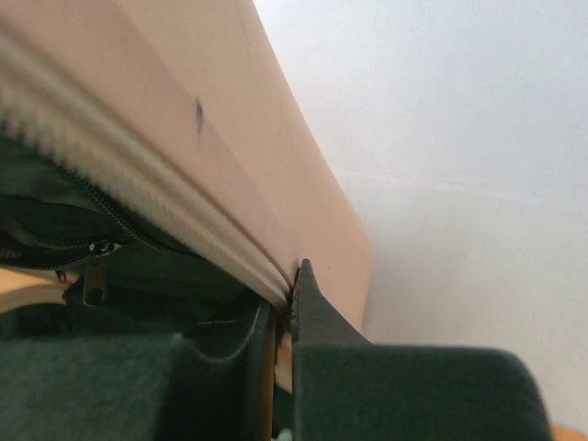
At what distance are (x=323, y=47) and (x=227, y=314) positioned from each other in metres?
0.259

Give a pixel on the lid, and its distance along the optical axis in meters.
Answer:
[191,111], 0.085 meters

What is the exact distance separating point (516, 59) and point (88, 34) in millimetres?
266

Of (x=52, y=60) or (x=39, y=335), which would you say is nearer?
(x=52, y=60)

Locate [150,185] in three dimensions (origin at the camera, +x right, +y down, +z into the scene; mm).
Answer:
(-25, -6, 69)

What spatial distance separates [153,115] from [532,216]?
302 mm

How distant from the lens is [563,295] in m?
0.311

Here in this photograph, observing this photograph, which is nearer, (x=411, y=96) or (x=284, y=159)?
(x=284, y=159)

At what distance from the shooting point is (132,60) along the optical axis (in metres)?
0.070

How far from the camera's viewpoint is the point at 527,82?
25.1 centimetres

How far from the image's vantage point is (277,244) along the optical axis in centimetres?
12.0

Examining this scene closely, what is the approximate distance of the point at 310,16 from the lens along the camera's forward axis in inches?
11.45

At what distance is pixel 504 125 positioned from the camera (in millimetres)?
270

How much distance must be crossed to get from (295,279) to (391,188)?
22.9 cm

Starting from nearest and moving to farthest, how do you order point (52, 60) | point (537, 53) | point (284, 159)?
point (52, 60) < point (284, 159) < point (537, 53)

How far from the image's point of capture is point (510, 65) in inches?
9.90

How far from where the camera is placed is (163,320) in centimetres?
36.3

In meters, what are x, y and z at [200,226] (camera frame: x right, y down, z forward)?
(-0.019, 0.001, 0.080)
